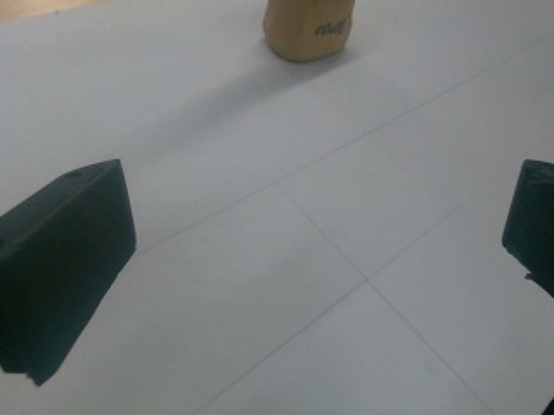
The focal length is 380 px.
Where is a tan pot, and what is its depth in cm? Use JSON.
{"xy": [309, 25], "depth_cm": 32.7}
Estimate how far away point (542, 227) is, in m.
0.08
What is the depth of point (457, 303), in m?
0.23
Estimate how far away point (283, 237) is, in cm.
24.0
